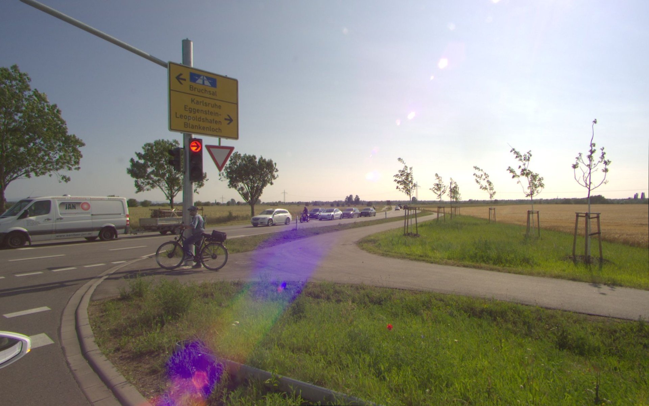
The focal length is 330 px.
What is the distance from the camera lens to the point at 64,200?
16.0m

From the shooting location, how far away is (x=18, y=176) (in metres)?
26.9

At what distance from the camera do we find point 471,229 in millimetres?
27021

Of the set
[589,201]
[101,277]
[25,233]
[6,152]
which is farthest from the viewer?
[6,152]

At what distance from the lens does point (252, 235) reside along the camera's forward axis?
1970cm

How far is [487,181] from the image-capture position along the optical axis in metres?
36.8

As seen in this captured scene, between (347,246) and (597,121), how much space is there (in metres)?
11.0

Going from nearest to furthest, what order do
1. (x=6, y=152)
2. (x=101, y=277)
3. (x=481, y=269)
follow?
(x=101, y=277), (x=481, y=269), (x=6, y=152)

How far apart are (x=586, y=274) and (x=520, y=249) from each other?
4.55 m

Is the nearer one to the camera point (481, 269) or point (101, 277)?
point (101, 277)

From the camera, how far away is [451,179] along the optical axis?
46.5m

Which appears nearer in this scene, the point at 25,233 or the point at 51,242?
the point at 25,233

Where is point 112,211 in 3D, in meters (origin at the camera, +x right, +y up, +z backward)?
(-11.42, -0.14, -17.85)

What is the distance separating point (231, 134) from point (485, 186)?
3344cm

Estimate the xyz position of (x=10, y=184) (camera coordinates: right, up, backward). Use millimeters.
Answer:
(-24657, 1871, -26053)

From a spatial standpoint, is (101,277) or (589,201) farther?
(589,201)

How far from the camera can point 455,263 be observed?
1093 centimetres

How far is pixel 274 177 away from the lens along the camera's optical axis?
175 ft

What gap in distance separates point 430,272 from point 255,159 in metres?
42.3

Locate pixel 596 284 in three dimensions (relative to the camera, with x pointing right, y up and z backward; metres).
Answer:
(6.92, -1.83, -8.46)

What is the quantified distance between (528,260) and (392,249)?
190 inches

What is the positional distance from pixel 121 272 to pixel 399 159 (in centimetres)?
1729

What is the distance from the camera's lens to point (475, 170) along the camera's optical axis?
3717 centimetres
